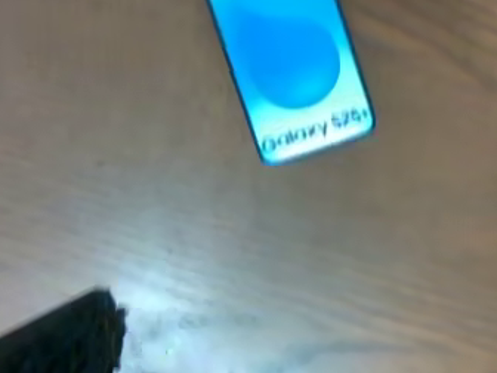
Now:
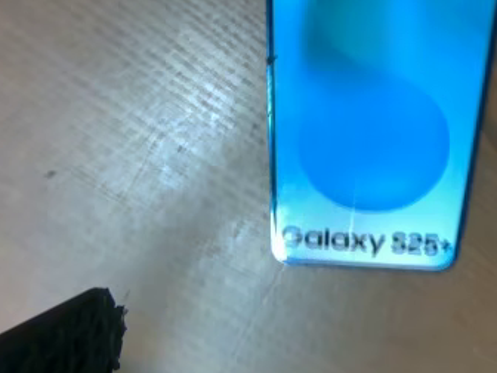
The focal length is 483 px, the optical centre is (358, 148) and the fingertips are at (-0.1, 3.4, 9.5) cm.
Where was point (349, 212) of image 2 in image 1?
[298, 111]
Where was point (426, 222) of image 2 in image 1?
[346, 100]
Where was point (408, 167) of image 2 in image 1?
[320, 68]
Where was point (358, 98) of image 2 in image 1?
[276, 37]
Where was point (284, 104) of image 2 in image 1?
[237, 56]
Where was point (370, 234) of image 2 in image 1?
[316, 122]
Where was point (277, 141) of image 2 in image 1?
[239, 84]
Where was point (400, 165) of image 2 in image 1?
[314, 68]
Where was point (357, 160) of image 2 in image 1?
[289, 74]
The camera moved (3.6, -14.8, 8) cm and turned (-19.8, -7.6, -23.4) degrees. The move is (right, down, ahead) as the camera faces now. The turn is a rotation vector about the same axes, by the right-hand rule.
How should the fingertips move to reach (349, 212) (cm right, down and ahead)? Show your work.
Same point in image 1: (298, 111)
Lens distortion: small
Without the rotation = (298, 111) rotated by (19.8, 7.6, 23.4) degrees = (416, -74)
Shift in y = -74 − 212 = -286 px
Pixels from centre = -74 − 148 = -222 px
Depth = (focal length × move down − pixels from centre × move ahead) / shift = (483 × (-14.8) − (-222) × 8) / (-286) = (-7148.4 − (-1776)) / (-286) = -5372.4 / (-286) = 18.8 cm
Right of the camera = (x − centre x) × depth / focal length = (349 − 358) × 18.8 / 483 = -0.4 cm
Down from the camera = (y − centre y) × depth / focal length = (212 − 148) × 18.8 / 483 = 2.5 cm
Offset = (right, down, depth) − fingertips = (-0.4, 2.5, 18.8) − (-0.1, 3.4, 9.5) = (-0.3, -0.9, 9.3) cm
Between the fingers? no
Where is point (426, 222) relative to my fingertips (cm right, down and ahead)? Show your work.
Same point in image 1: (346, 100)
Lens distortion: small
Without the rotation = (346, 100) rotated by (19.8, 7.6, 23.4) degrees = (470, -66)
Shift in y = -66 − 222 = -288 px
Pixels from centre = -66 − 148 = -214 px
Depth = (focal length × move down − pixels from centre × move ahead) / shift = (483 × (-14.8) − (-214) × 8) / (-288) = (-7148.4 − (-1712)) / (-288) = -5436.4 / (-288) = 18.9 cm
Right of the camera = (x − centre x) × depth / focal length = (426 − 358) × 18.9 / 483 = 2.7 cm
Down from the camera = (y − centre y) × depth / focal length = (222 − 148) × 18.9 / 483 = 2.9 cm
Offset = (right, down, depth) − fingertips = (2.7, 2.9, 18.9) − (-0.1, 3.4, 9.5) = (2.8, -0.5, 9.4) cm
Between the fingers? no
